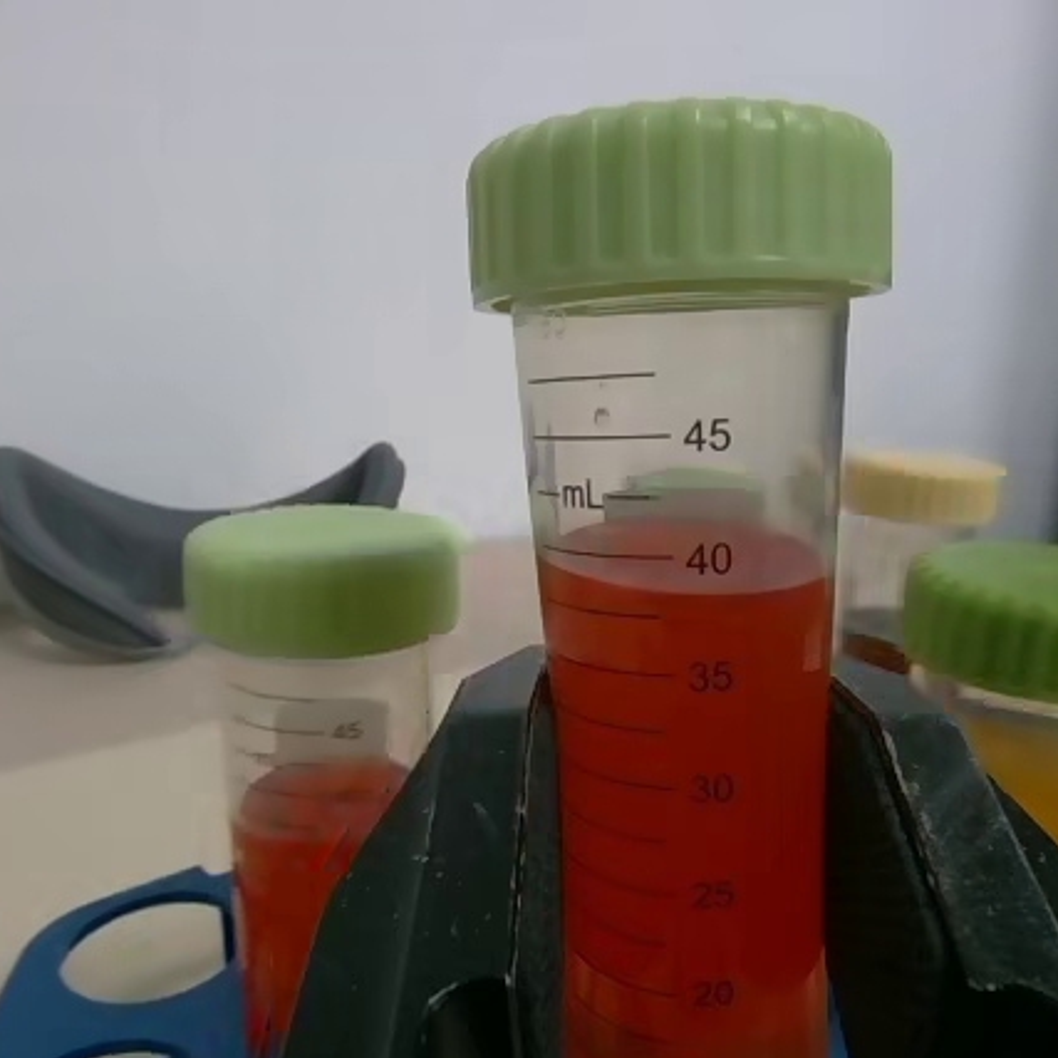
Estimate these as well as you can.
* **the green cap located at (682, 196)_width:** 1.2 cm.
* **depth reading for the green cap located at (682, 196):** 6.4 cm.
